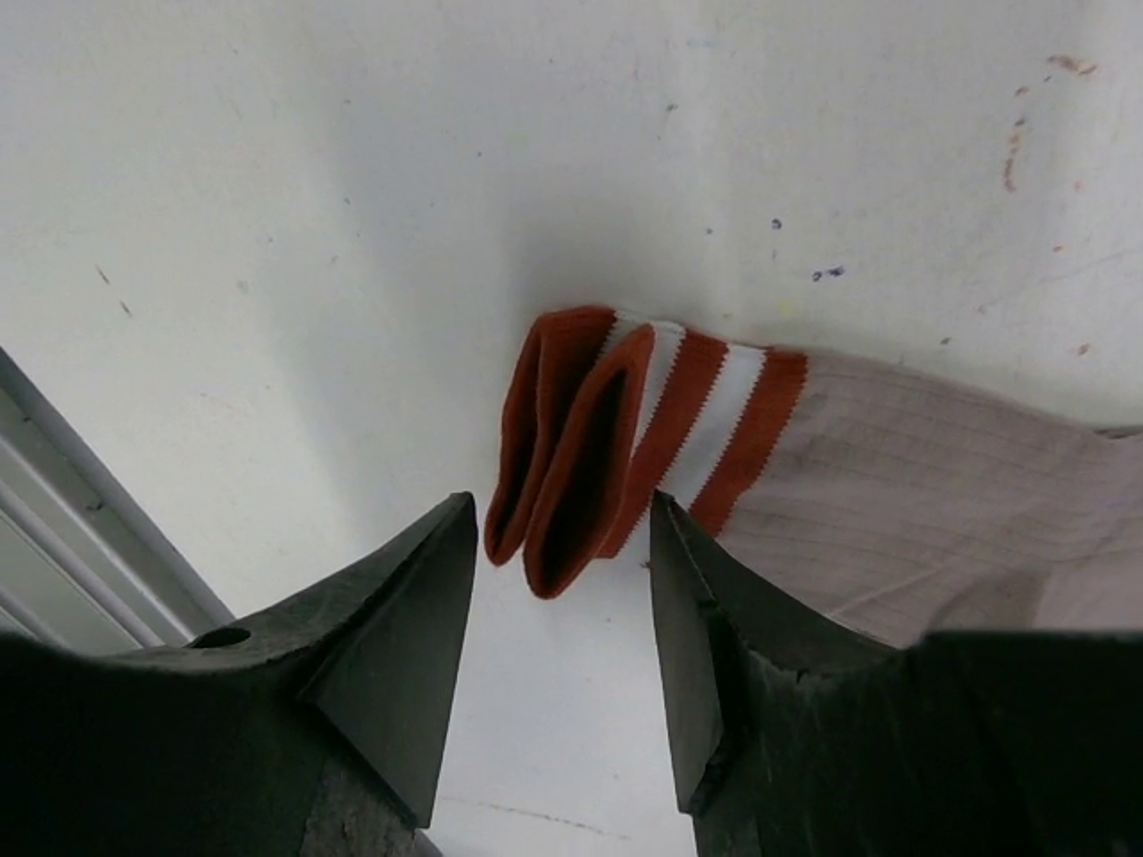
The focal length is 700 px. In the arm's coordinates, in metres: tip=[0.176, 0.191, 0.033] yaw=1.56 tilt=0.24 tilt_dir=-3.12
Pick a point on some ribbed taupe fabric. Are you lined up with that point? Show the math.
Ribbed taupe fabric: at (918, 504)
Where the gripper would land: (562, 480)
Error right in the image ≈ 0.091 m
Error up in the image ≈ -0.022 m
Image right, in the arm's axes = (cos(yaw), sin(yaw)) = (cos(1.56), sin(1.56)) = (0.011, 1.000)
Image up, in the arm's axes = (-sin(yaw), cos(yaw)) = (-1.000, 0.011)
Move = error right × image right + error up × image up = 0.091 × (0.011, 1.000) + (-0.022) × (-1.000, 0.011) = (0.023, 0.091) m
New position = tip + move = (0.176, 0.191) + (0.023, 0.091) = (0.199, 0.282) m
Distance to move = √(0.023² + 0.091²) = 0.094 m
Lined up (within 0.02 m)? 0.094 ≥ 0.02, so no
